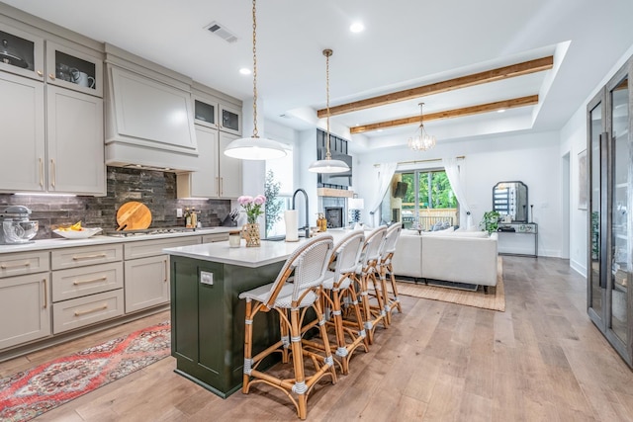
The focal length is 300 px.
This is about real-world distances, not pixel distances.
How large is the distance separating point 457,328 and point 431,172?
5.96 metres

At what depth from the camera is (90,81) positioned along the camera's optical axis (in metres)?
3.09

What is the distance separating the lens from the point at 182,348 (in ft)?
7.07

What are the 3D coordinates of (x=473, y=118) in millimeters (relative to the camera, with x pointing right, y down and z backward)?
(3522, -2089, -6844)

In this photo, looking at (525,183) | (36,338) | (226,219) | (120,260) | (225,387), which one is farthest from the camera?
(525,183)

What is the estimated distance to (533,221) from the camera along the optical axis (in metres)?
6.91

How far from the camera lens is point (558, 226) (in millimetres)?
6676

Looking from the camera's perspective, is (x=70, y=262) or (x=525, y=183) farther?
(x=525, y=183)

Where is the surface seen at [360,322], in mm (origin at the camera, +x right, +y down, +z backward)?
(356, 904, -2465)

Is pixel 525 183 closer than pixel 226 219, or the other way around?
pixel 226 219

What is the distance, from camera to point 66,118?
291 cm

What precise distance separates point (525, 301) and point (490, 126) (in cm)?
457

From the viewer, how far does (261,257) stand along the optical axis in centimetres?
186

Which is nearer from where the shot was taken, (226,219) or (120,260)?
(120,260)

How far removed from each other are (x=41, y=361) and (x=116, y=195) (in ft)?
5.88

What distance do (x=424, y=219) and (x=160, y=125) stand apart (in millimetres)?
6838

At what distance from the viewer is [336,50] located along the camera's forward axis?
328 cm

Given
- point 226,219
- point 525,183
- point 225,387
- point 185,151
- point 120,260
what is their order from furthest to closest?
1. point 525,183
2. point 226,219
3. point 185,151
4. point 120,260
5. point 225,387

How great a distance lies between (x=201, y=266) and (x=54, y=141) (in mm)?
2135

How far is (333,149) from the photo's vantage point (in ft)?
22.8

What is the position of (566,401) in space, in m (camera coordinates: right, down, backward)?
(1.51, 1.15, -1.84)

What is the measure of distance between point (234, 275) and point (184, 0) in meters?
2.25

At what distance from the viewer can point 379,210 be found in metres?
8.90
